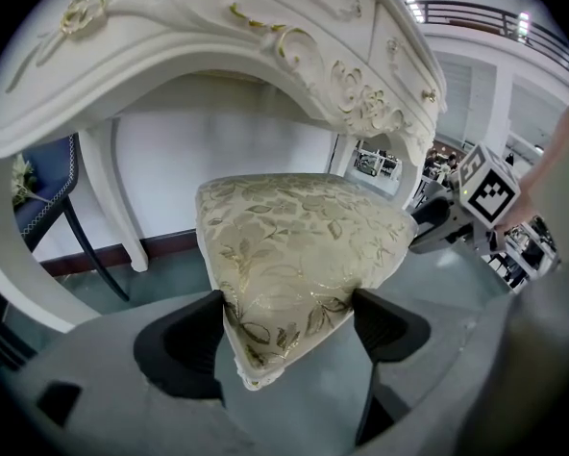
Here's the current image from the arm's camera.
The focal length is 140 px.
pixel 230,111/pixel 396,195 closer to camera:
pixel 230,111
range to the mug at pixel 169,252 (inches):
Mug not visible
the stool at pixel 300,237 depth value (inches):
4.8
